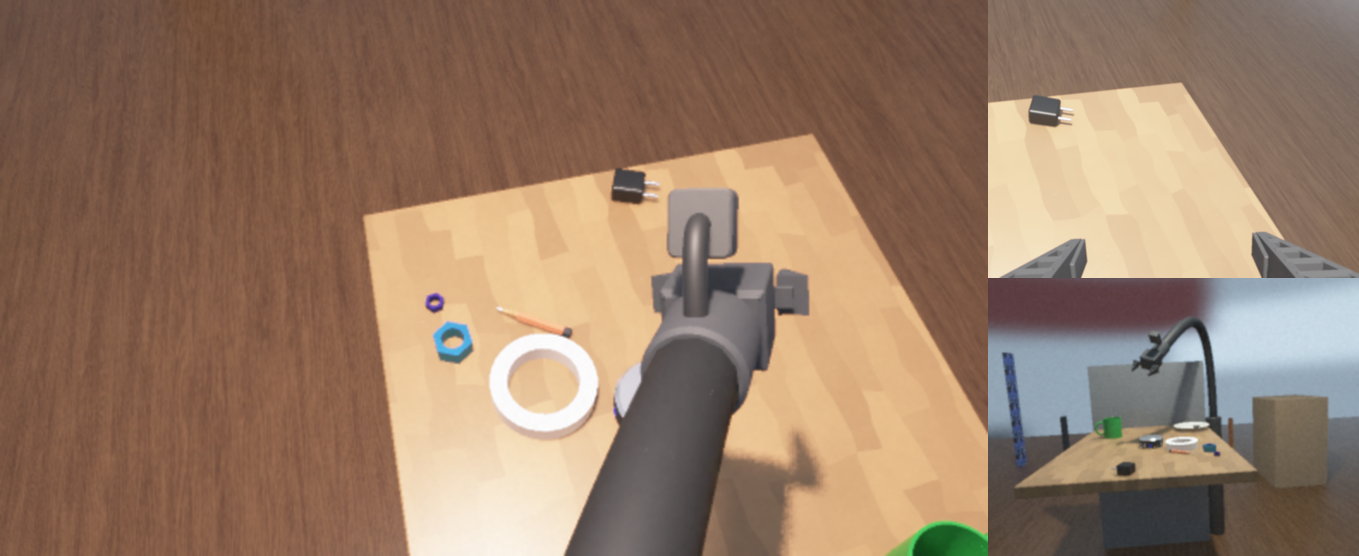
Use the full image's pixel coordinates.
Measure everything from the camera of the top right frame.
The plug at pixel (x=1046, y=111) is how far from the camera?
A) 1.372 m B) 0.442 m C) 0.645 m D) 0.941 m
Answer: B)
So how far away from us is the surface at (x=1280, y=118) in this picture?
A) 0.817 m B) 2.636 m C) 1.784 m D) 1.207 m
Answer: C)
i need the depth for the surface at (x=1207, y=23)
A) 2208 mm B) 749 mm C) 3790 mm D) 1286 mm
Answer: A)
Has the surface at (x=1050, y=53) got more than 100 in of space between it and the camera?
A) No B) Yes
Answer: A)
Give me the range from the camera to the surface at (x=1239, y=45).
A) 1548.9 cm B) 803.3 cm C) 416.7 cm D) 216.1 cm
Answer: D)
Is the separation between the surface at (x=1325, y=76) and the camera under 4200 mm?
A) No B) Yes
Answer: B)
